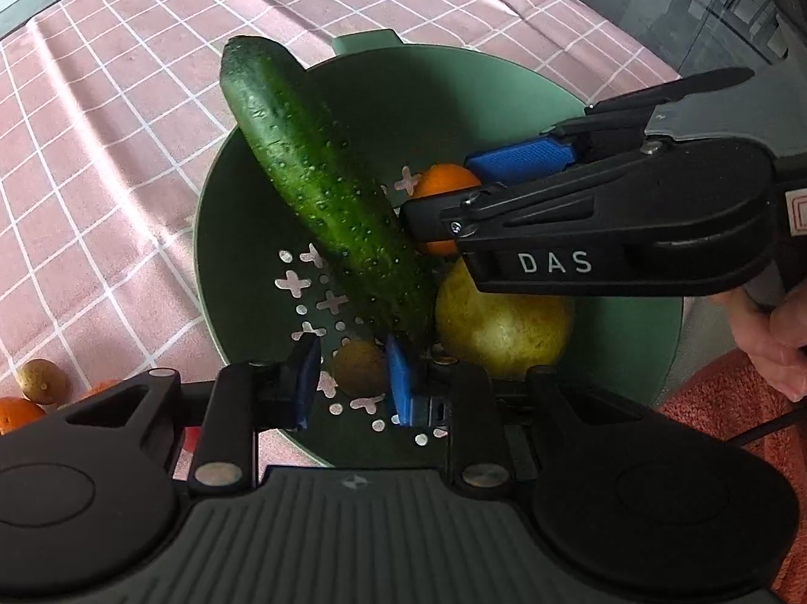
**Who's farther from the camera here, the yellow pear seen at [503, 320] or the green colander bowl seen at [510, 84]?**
The green colander bowl.

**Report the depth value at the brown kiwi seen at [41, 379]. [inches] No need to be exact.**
7 inches.

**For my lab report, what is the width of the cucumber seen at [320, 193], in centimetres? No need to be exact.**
3 centimetres.

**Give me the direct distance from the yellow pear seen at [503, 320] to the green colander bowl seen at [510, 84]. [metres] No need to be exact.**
0.12 metres.

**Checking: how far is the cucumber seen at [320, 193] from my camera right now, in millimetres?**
164 millimetres.

